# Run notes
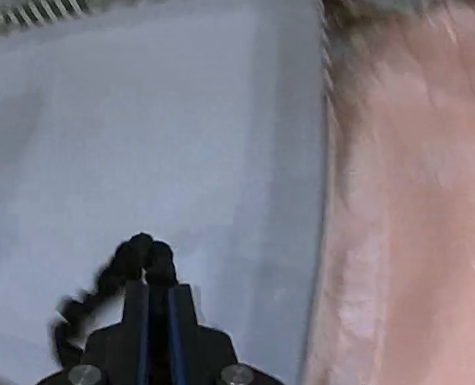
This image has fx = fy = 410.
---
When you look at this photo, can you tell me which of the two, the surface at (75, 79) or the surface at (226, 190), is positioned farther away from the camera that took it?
The surface at (75, 79).

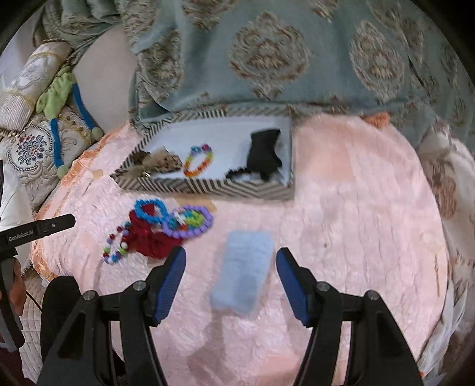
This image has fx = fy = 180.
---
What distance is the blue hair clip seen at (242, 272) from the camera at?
14.8 centimeters.

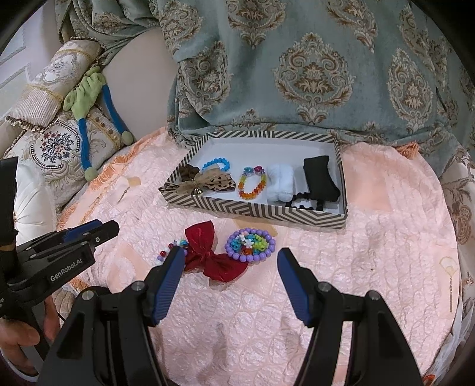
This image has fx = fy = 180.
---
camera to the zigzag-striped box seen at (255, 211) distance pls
27.7 centimeters.

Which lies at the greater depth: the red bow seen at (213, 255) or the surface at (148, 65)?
The surface at (148, 65).

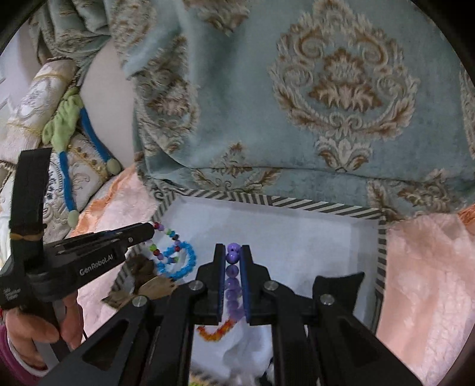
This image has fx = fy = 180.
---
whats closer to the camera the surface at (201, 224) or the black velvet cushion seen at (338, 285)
The black velvet cushion seen at (338, 285).

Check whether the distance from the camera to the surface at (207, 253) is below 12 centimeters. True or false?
False.

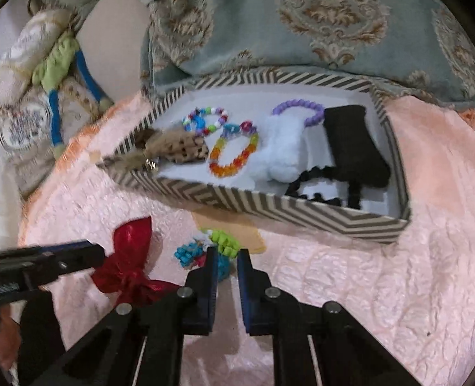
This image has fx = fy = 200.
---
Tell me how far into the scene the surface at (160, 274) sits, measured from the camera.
14.5 centimeters.

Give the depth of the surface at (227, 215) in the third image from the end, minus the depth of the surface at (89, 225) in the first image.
12.5 centimeters.

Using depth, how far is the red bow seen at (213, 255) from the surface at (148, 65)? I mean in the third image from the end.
73.3 centimeters.

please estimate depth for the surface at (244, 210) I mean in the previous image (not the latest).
26.4 centimeters.

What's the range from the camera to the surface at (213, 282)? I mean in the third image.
22.4 centimeters.

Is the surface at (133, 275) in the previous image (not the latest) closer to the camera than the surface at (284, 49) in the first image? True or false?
False.

